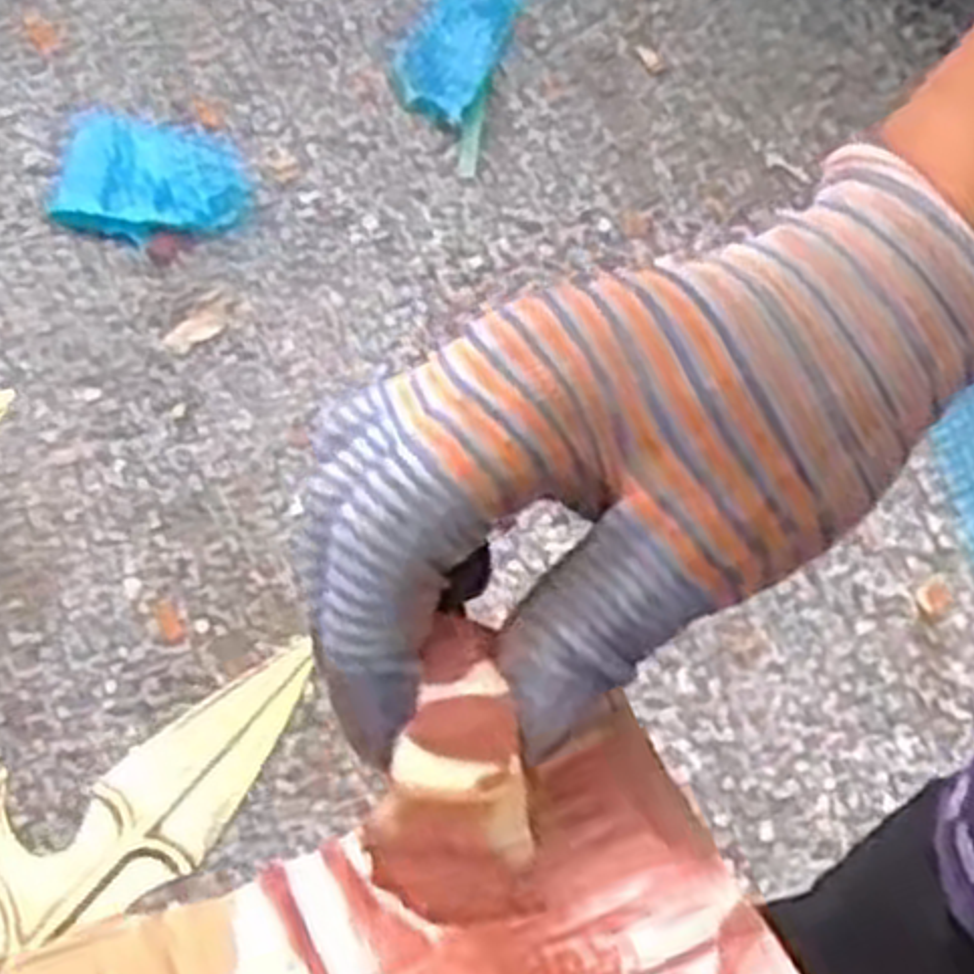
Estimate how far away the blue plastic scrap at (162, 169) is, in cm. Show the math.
Endpoints: (59, 161), (253, 202)
Actual size ≈ 16.7 cm
Size in pixels = √((253 − 59)² + (202 − 161)²) = 198 px
Focal length ≈ 1620 px
Depth = focal length × actual size ÷ size in pixels = 1620 × 16.7 ÷ 198 = 136.6 cm
